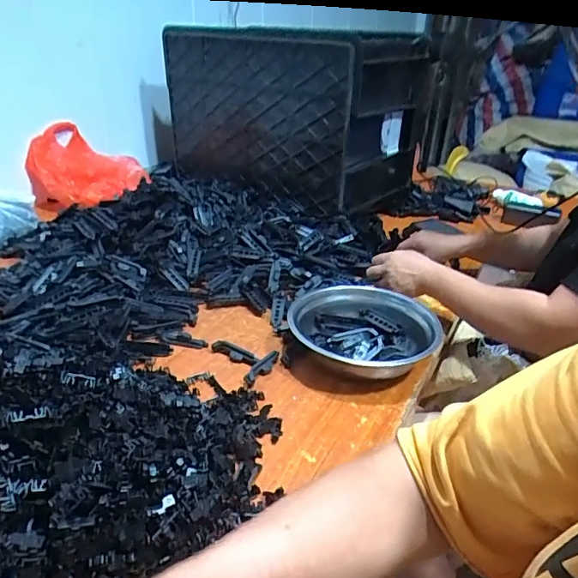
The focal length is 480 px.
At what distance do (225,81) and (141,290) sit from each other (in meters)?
0.819

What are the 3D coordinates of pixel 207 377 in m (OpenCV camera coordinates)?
(-0.105, 0.115, 0.621)

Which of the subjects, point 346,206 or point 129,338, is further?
point 346,206

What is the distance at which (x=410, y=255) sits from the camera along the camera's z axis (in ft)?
2.765

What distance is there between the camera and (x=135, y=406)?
472 mm

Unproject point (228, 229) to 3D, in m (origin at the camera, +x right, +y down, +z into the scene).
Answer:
(-0.141, -0.139, 1.122)

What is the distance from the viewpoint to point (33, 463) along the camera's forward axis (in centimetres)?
40.8

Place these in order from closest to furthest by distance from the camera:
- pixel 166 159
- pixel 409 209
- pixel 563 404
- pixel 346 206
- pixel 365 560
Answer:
pixel 563 404 → pixel 365 560 → pixel 346 206 → pixel 409 209 → pixel 166 159

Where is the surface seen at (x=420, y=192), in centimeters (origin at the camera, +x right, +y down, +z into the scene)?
(38.6, -28.3, 140.7)

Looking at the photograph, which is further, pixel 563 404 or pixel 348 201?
pixel 348 201

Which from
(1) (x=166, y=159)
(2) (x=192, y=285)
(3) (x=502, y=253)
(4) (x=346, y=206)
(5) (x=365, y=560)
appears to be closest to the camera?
(5) (x=365, y=560)

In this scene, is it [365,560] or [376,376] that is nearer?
[365,560]

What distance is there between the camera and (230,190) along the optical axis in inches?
50.20

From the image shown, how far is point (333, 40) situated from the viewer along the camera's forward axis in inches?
44.80

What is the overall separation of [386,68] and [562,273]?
75.2 cm

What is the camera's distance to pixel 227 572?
273 mm

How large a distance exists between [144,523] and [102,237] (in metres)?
0.650

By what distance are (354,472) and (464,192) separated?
1.213m

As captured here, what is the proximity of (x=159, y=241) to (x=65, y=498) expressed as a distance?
615 mm

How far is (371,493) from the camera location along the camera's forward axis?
31.6 cm

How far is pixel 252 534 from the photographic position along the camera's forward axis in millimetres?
294

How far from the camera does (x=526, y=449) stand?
265 millimetres

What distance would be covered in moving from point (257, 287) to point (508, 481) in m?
0.610
